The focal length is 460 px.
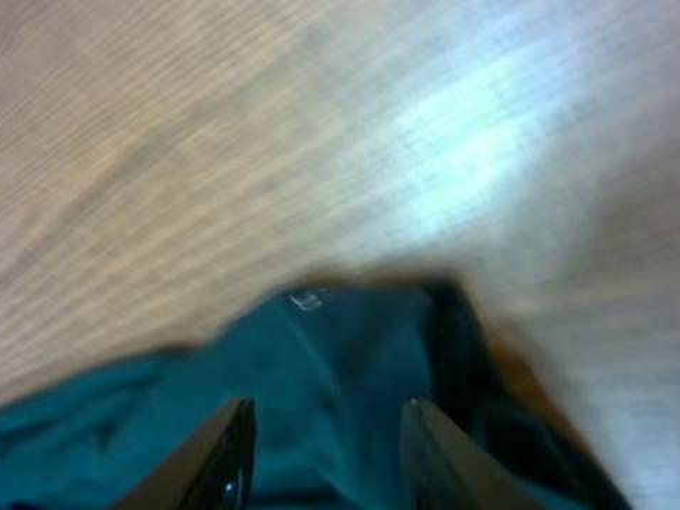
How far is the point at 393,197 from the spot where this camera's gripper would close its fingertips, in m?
0.097

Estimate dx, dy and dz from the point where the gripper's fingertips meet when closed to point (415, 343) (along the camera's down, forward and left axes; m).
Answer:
(-0.006, 0.054, -0.027)

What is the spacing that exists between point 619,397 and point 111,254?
0.761 feet

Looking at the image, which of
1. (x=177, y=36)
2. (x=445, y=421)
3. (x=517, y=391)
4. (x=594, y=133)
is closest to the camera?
(x=445, y=421)

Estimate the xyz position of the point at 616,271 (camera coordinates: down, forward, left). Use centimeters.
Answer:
(0.5, 14.7, -8.8)

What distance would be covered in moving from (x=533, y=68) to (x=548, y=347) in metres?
0.092

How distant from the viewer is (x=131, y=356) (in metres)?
0.246

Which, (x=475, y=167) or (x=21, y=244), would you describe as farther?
(x=21, y=244)

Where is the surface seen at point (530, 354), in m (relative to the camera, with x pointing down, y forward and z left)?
(0.035, 0.163, -0.067)

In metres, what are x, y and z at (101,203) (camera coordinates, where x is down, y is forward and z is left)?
(-0.026, 0.230, 0.122)

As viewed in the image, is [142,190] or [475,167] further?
[142,190]

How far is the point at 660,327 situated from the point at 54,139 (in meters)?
0.278

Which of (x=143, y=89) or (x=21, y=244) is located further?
(x=21, y=244)

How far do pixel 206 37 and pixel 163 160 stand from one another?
0.058 meters

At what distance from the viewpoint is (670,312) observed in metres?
0.144

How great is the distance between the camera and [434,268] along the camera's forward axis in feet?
0.558

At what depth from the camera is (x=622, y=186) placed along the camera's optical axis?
14.2cm

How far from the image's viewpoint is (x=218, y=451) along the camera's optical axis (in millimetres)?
69

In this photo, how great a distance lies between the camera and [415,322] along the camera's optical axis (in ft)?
0.499

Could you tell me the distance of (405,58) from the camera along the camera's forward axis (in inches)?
6.24

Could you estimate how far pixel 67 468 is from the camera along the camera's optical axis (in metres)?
0.263

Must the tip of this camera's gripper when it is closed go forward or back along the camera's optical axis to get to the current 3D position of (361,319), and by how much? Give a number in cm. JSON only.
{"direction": "forward", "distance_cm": 6.5}

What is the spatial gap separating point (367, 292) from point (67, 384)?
209mm

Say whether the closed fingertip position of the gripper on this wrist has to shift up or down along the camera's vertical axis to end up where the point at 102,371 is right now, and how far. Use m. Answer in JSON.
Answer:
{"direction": "down", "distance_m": 0.031}

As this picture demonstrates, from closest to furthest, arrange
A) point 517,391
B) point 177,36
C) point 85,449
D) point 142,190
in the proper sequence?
point 517,391 < point 177,36 < point 142,190 < point 85,449

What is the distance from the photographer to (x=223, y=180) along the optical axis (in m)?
0.198

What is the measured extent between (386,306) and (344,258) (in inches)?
1.23
